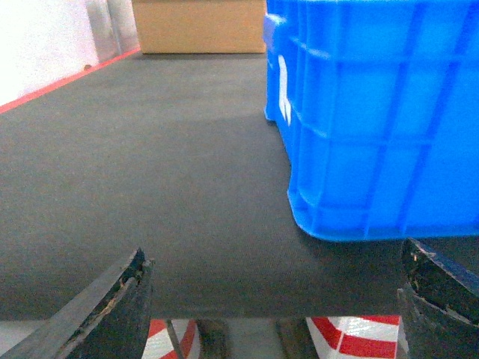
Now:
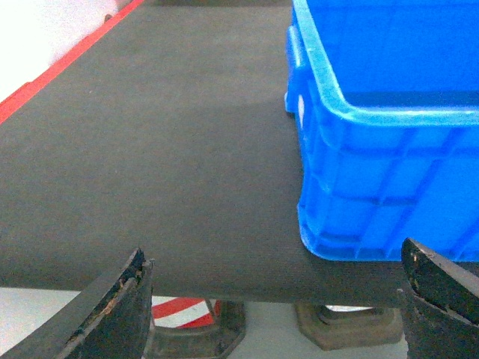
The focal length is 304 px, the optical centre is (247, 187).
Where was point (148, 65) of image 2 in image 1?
[124, 95]
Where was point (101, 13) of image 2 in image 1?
[81, 63]
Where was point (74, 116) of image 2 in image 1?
[36, 131]
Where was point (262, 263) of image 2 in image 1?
[250, 253]
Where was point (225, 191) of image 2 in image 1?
[203, 186]
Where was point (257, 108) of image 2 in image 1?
[236, 120]
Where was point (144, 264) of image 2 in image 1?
on the gripper
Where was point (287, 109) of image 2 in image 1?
[267, 118]
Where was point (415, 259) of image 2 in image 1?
on the gripper
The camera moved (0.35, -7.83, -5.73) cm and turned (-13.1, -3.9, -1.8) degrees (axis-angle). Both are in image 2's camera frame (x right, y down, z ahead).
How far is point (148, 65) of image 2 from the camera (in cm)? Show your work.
Match in image 1: (124, 95)
Lens distortion: small
Without the rotation = (124, 95) rotated by (13.1, 3.9, 1.8) degrees = (140, 12)
Shift in y = 12 - 65 = -53 px
Pixels from centre = 12 - 187 = -175 px
Depth = (focal length · move down - pixels from centre · move ahead) / shift = (304 · (-7.83) - (-175) · (-5.73)) / (-53) = (-2380.32 - 1002.75) / (-53) = -3383.07 / (-53) = 63.8 cm
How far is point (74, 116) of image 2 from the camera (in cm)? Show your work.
Match in image 1: (36, 131)
Lens distortion: small
Without the rotation = (36, 131) rotated by (13.1, 3.9, 1.8) degrees = (54, 52)
Shift in y = 52 - 116 = -64 px
Pixels from centre = 52 - 187 = -135 px
Depth = (focal length · move down - pixels from centre · move ahead) / shift = (304 · (-7.83) - (-135) · (-5.73)) / (-64) = (-2380.32 - 773.55) / (-64) = -3153.87 / (-64) = 49.3 cm
